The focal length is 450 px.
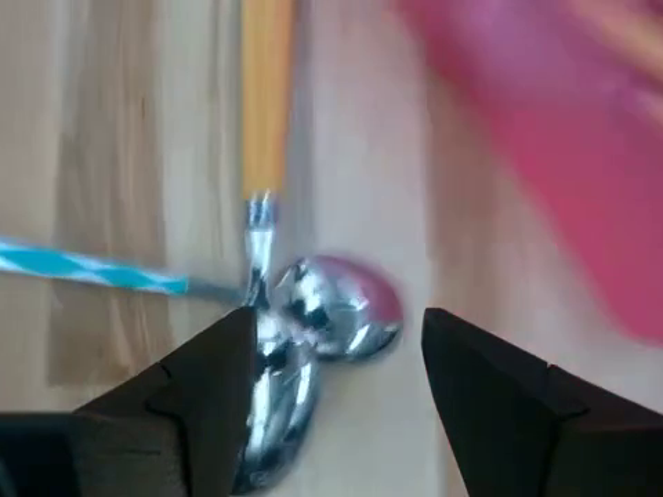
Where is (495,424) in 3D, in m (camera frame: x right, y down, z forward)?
(0.027, 0.029, 0.076)

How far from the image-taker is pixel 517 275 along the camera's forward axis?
0.576 ft

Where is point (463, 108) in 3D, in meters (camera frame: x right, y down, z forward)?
(0.050, -0.054, 0.176)

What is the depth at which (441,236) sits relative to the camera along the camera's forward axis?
17.0cm

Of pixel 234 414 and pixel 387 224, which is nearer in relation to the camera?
pixel 234 414

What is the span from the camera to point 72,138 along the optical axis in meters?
0.137

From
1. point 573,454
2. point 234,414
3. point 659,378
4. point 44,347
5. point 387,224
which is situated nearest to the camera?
point 573,454

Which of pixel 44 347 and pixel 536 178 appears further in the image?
pixel 536 178

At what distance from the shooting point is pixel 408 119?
17.0cm

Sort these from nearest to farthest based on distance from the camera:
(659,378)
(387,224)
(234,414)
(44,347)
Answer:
(234,414) < (44,347) < (387,224) < (659,378)

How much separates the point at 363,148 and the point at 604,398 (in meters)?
0.116

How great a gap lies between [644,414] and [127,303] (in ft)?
0.420

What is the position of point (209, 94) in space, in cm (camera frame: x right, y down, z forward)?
(-4.2, -5.3, 15.0)

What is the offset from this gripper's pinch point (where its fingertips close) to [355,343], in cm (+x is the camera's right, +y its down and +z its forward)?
(0.5, 1.2, 3.9)

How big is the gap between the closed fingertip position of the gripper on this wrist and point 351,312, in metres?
0.038

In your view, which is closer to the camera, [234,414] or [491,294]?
[234,414]

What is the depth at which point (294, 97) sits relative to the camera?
0.156 metres

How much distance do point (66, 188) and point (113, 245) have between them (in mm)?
23

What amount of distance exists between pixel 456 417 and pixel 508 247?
10.2 centimetres

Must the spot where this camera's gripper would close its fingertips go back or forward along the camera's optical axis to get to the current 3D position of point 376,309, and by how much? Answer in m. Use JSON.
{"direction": "forward", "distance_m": 0.042}

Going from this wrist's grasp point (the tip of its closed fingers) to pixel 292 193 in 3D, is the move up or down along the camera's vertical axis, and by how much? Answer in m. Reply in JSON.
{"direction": "up", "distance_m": 0.038}

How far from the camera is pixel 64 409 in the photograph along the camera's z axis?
127 mm

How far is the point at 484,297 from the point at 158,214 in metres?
0.120

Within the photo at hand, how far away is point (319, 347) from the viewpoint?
14.6 centimetres

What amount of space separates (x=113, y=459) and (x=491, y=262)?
0.512ft

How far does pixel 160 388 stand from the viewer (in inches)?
2.53

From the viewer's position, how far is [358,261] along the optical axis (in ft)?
0.511
